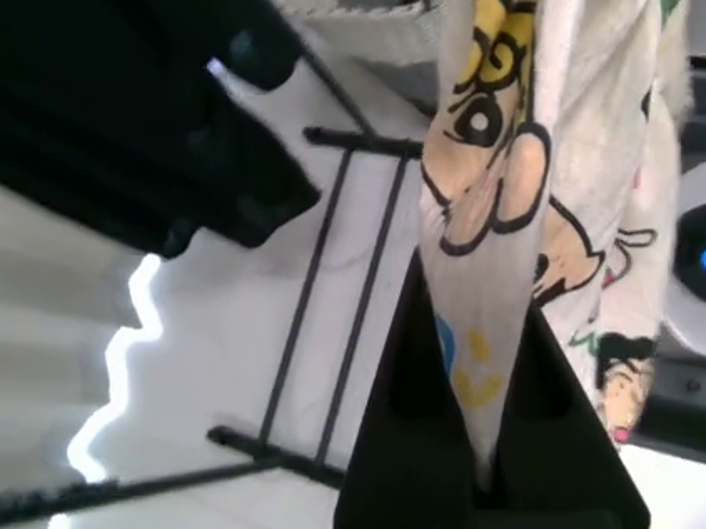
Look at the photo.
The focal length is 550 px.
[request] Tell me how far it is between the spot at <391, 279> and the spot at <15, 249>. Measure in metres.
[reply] 0.796 metres
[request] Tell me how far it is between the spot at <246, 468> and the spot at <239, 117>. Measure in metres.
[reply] 0.626 metres
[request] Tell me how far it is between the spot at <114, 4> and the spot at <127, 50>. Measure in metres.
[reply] 0.051 metres
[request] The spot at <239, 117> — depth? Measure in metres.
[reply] 0.690 metres
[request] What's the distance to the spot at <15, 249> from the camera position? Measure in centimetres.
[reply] 122.1 centimetres
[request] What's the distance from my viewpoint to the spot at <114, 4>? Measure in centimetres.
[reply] 50.0 centimetres
